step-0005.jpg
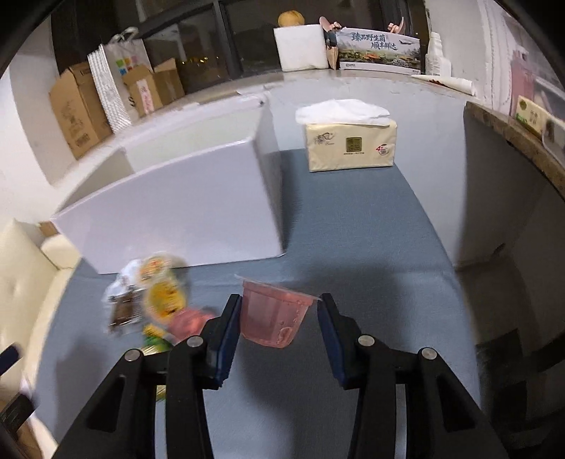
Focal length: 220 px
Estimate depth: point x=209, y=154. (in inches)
Around 5.1 inches.
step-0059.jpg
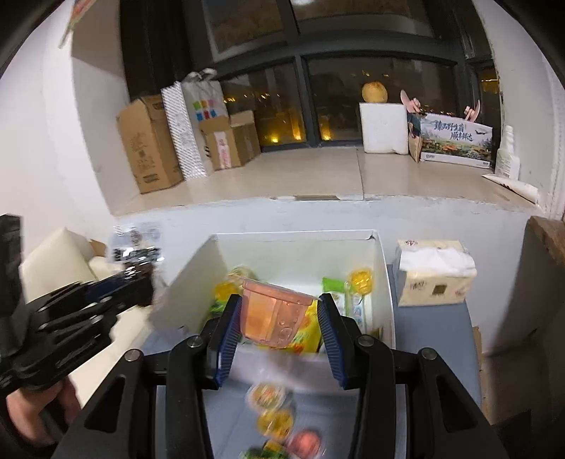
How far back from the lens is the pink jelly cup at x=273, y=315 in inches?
Around 3.8 inches.
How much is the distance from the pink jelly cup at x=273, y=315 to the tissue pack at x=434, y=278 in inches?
Around 11.2 inches.
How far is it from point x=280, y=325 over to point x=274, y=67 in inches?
Around 39.2 inches.
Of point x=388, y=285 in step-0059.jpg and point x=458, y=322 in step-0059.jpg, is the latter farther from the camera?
Yes.
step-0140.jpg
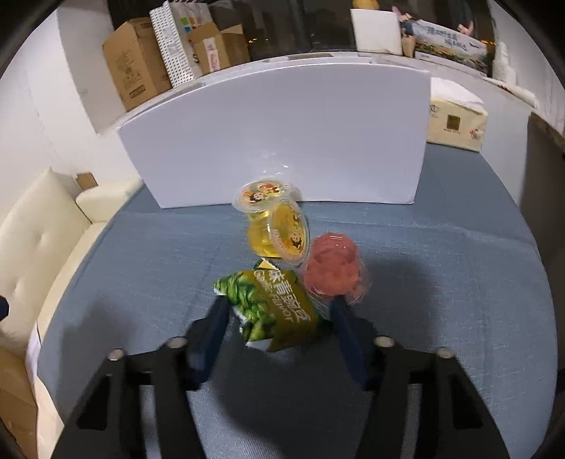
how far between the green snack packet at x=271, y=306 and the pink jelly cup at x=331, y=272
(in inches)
Around 1.5 inches.
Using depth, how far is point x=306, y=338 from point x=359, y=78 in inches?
Around 6.3 inches.
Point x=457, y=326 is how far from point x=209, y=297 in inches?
Around 6.8 inches.
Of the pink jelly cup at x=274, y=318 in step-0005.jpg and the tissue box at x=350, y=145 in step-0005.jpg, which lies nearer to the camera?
The pink jelly cup.
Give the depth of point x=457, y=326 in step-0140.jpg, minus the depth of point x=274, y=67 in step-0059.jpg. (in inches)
-23.8 inches.
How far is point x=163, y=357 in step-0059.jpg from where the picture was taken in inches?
Around 2.6 inches.
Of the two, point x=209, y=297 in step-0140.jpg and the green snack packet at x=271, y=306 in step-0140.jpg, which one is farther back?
Point x=209, y=297 in step-0140.jpg.
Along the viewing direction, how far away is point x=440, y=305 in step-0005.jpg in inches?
Around 5.7 inches.
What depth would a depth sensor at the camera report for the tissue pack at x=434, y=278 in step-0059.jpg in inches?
Around 10.2 inches.
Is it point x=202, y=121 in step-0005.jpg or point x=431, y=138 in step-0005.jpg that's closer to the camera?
Point x=202, y=121 in step-0005.jpg.
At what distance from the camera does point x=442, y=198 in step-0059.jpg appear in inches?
Around 13.2 inches.
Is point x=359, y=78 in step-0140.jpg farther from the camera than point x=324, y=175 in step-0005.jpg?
No.
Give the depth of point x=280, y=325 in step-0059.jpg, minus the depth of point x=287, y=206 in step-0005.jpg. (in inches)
-6.5 inches.
